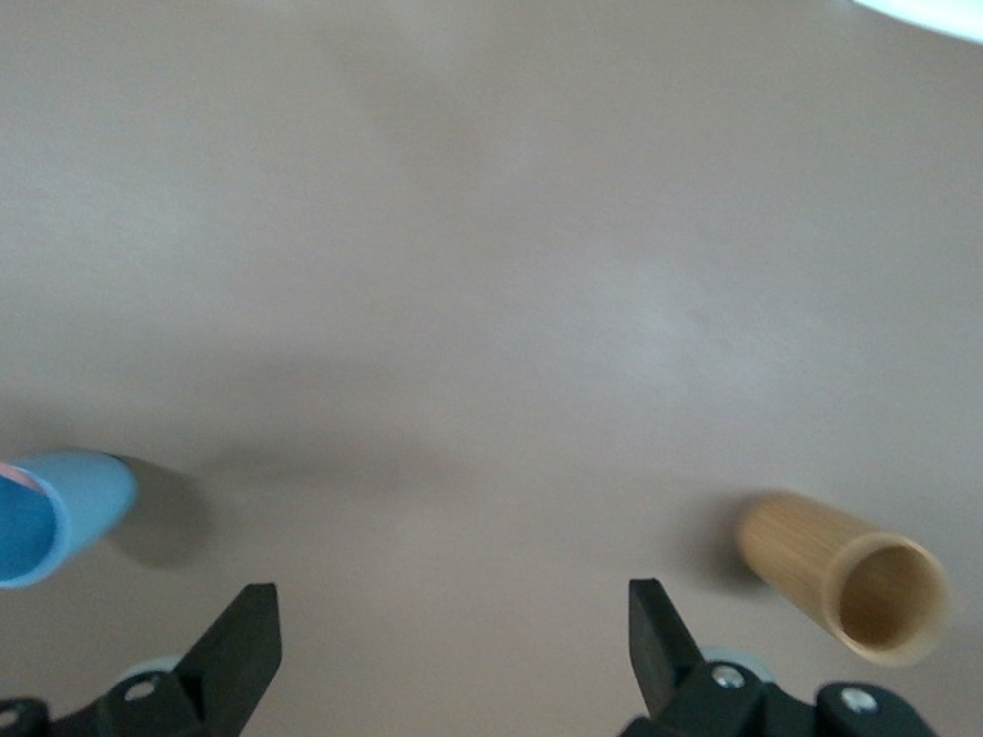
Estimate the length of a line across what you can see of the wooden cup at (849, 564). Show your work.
Physical size ≈ 7.6 cm
Edge pixels: (811, 618), (877, 528)
Apparent size = √((877 − 811)² + (618 − 528)²) = 112 px
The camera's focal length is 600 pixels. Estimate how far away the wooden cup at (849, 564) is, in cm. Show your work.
Depth = focal length × physical size ÷ apparent size = 600 × 7.6 ÷ 112 = 40.7 cm
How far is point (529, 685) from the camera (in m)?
0.500
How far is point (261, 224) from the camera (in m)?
0.471
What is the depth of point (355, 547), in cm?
48.8
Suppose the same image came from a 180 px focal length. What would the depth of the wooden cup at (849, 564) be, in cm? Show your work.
Depth = focal length × physical size ÷ apparent size = 180 × 7.6 ÷ 112 = 12.2 cm
